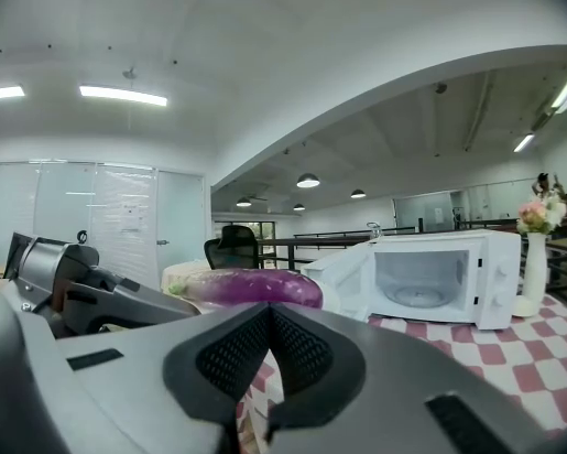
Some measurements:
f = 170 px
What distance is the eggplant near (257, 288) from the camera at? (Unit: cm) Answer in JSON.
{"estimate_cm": 14.4}
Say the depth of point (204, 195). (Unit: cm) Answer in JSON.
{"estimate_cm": 305.9}
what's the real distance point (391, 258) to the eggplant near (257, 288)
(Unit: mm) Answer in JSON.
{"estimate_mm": 730}
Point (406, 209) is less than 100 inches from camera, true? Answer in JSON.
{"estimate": false}
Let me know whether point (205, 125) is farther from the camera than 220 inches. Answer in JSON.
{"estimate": false}
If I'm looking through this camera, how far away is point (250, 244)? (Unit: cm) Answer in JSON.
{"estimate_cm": 141.8}
